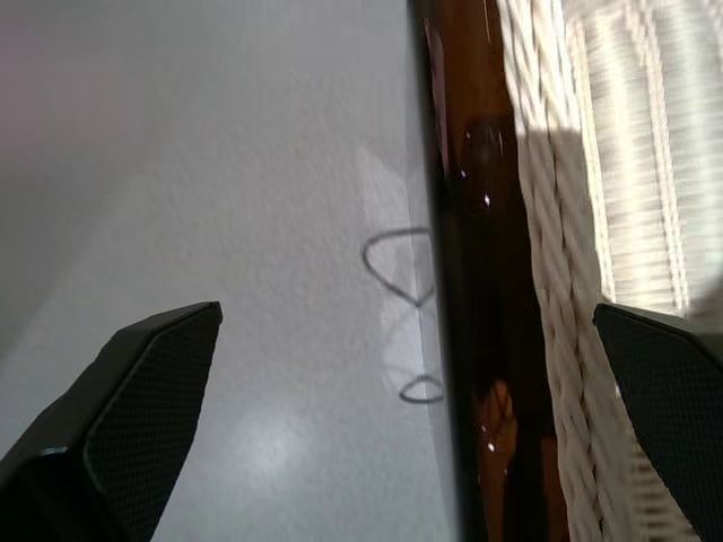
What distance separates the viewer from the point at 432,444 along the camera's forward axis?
0.535 meters

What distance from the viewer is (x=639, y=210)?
159 millimetres

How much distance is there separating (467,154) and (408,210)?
0.391 metres

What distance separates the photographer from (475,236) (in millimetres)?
156

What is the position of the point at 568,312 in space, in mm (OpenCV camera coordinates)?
(56, 10, 117)

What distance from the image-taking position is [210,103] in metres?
0.617

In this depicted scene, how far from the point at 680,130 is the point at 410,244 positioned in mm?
391

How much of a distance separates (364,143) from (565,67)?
449mm

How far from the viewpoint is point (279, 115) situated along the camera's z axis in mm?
581

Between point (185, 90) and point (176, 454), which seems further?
point (185, 90)

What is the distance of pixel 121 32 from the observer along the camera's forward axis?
2.215 ft

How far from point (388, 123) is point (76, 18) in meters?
0.567

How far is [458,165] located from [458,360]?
0.250 ft

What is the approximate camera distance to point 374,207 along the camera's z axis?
55.3 cm

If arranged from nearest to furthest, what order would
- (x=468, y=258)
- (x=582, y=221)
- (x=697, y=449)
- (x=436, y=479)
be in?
(x=697, y=449), (x=582, y=221), (x=468, y=258), (x=436, y=479)

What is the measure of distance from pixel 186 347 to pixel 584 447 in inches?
4.03

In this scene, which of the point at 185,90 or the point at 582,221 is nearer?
the point at 582,221

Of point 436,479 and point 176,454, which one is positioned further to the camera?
point 436,479

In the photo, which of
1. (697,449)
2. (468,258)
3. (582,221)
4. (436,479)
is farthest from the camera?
(436,479)

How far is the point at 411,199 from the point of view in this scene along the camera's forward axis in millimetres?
542

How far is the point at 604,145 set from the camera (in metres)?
0.159

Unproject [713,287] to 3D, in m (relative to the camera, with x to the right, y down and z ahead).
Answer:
(0.126, 0.005, 0.155)

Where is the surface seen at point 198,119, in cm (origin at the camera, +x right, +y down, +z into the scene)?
(-22.5, -21.9, 62.3)
